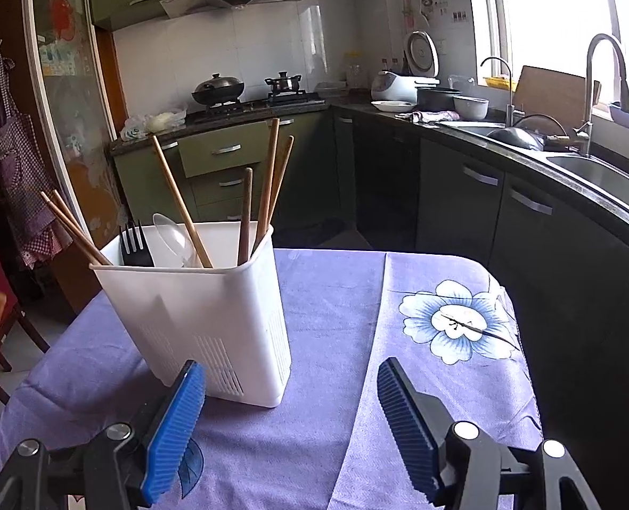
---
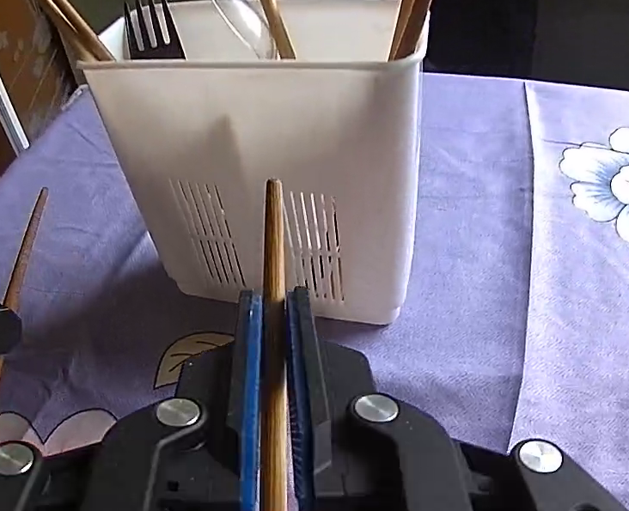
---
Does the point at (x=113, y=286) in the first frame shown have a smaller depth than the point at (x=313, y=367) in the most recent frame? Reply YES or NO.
NO

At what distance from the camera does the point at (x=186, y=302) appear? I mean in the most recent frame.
0.306 meters

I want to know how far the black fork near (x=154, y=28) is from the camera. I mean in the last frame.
0.228 meters

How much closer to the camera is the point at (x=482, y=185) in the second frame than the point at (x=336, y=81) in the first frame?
1.831 meters

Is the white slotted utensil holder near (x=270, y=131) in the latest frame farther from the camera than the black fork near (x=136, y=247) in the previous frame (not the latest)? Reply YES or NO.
NO

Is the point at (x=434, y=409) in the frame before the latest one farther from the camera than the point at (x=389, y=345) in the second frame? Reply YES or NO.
NO

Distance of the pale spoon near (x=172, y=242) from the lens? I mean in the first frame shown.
0.251 meters

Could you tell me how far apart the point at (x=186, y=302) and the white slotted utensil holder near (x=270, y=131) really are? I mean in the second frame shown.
0.146 meters

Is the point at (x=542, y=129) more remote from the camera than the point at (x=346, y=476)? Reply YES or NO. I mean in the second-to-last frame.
YES

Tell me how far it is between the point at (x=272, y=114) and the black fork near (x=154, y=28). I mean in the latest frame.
0.091 meters

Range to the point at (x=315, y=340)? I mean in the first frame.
0.344 meters

